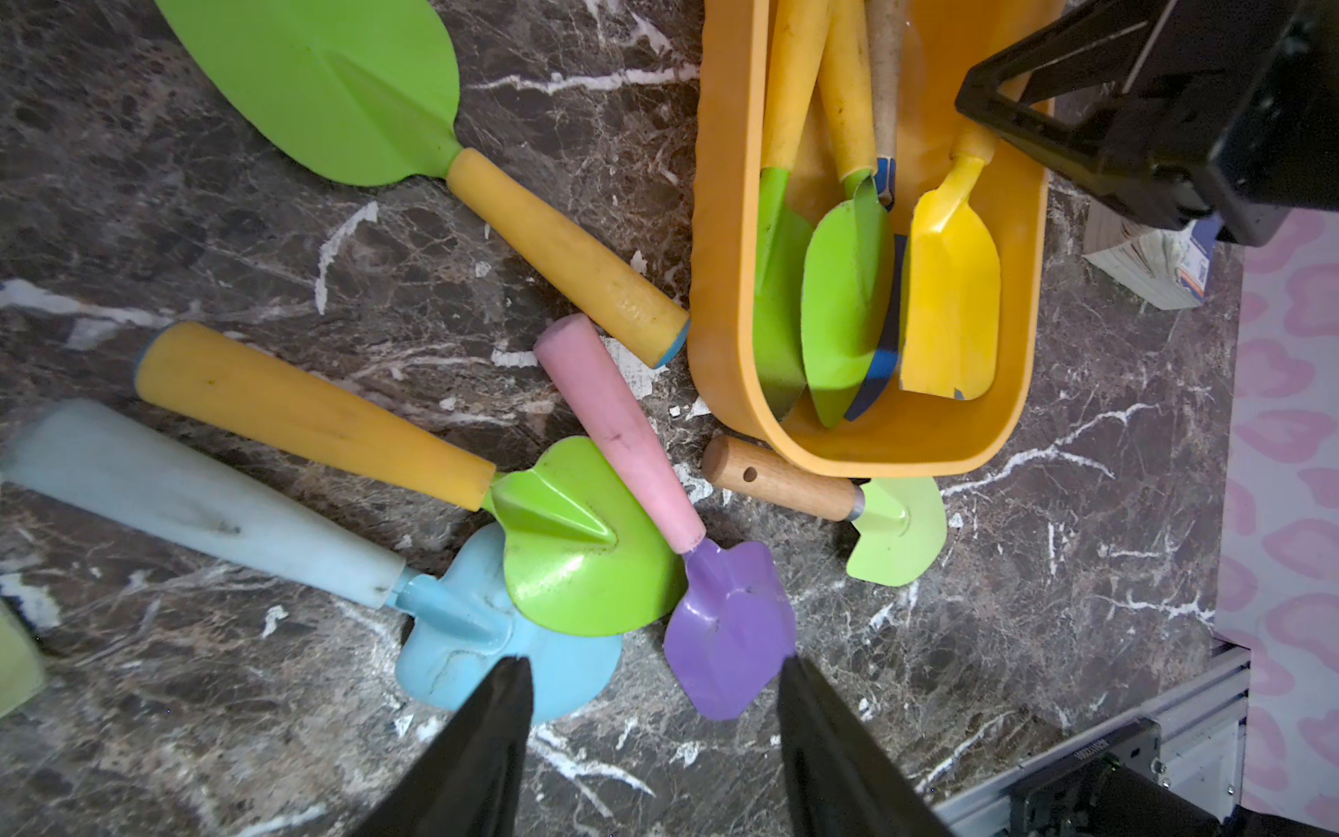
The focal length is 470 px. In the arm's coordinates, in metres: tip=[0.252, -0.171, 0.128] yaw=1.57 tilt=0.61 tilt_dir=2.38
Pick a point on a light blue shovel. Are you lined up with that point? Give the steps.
Light blue shovel: pixel (183, 510)
Going straight down, the gripper lands at: (550, 552)
Offset right in the picture ≈ -0.106 m
Offset up in the picture ≈ 0.025 m
Picture right, in the arm's axes = (cos(yaw), sin(yaw)) = (cos(1.57), sin(1.57)) = (0.001, 1.000)
Picture up, in the arm's axes = (-sin(yaw), cos(yaw)) = (-1.000, 0.001)
Move = offset right × picture right + offset up × picture up = -0.106 × (0.001, 1.000) + 0.025 × (-1.000, 0.001) = (-0.025, -0.106) m
New position = tip + move = (0.252, -0.171) + (-0.025, -0.106) = (0.227, -0.277) m
Distance to move = √((-0.025)² + (-0.106)²) = 0.109 m
Lined up (within 0.02 m)? 0.109 ≥ 0.02, so no
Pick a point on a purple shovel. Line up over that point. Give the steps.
Purple shovel: pixel (732, 623)
Going straight down, the gripper lands at: (550, 552)
Offset right in the picture ≈ 0.082 m
Offset up in the picture ≈ -0.042 m
Picture right, in the arm's axes = (cos(yaw), sin(yaw)) = (cos(1.57), sin(1.57)) = (0.001, 1.000)
Picture up, in the arm's axes = (-sin(yaw), cos(yaw)) = (-1.000, 0.001)
Move = offset right × picture right + offset up × picture up = 0.082 × (0.001, 1.000) + (-0.042) × (-1.000, 0.001) = (0.042, 0.082) m
New position = tip + move = (0.252, -0.171) + (0.042, 0.082) = (0.294, -0.089) m
Distance to move = √(0.042² + 0.082²) = 0.092 m
Lined up before the move (within 0.02 m)? 0.092 ≥ 0.02, so no
